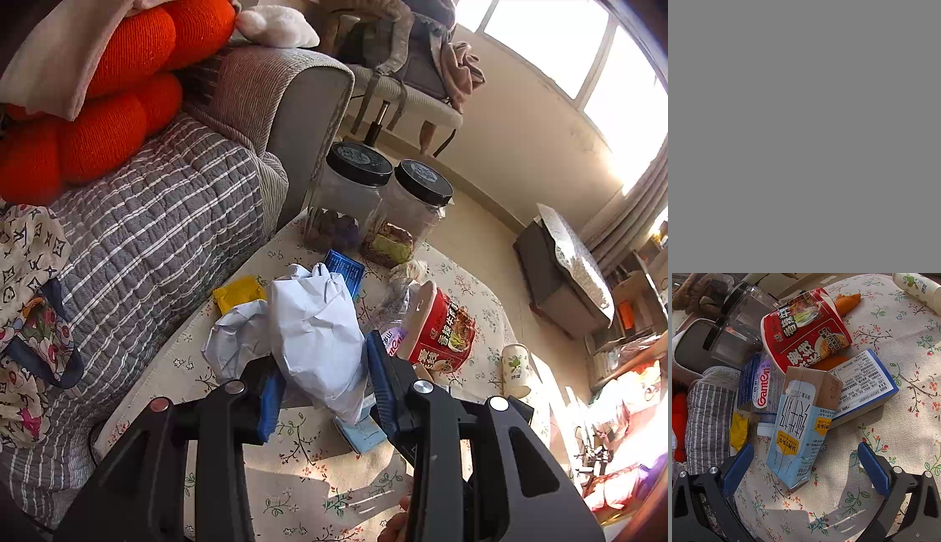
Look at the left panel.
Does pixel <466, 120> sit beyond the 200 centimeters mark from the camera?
No.
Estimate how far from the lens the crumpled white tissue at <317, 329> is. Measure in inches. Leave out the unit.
4
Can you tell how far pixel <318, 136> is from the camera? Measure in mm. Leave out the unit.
414
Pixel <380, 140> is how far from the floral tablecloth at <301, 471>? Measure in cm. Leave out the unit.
179
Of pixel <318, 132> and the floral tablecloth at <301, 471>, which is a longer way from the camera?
pixel <318, 132>
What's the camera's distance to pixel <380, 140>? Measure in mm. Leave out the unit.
1549
